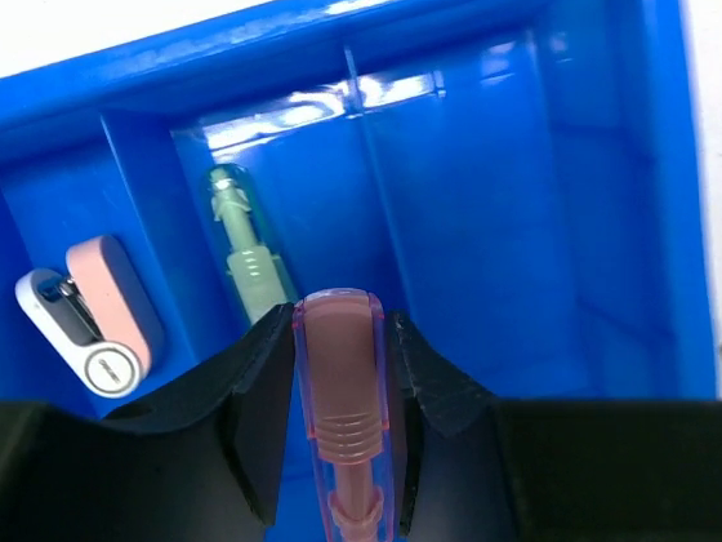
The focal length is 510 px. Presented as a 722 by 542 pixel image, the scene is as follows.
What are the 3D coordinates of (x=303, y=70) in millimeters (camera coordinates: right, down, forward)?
(-22, -76, 190)

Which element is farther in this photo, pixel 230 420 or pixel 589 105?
pixel 589 105

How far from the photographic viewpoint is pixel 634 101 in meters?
0.154

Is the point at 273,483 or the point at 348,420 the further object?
the point at 348,420

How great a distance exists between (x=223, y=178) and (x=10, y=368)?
11.6cm

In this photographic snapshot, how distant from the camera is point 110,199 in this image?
22.4cm

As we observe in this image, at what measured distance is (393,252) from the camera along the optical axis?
234mm

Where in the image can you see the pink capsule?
[342, 463]

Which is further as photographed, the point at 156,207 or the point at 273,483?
the point at 156,207

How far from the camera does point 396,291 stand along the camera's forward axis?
239 millimetres

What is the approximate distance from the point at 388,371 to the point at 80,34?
194mm

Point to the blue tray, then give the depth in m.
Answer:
(678, 205), 0.152 m

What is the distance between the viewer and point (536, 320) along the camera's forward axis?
0.246 metres

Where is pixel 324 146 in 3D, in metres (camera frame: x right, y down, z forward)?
(-0.016, -0.054, 0.221)

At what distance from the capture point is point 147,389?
0.814 ft

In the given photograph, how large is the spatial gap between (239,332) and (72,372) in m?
0.083

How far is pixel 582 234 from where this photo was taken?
220 millimetres

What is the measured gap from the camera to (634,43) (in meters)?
0.145

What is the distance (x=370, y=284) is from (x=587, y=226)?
0.098 m
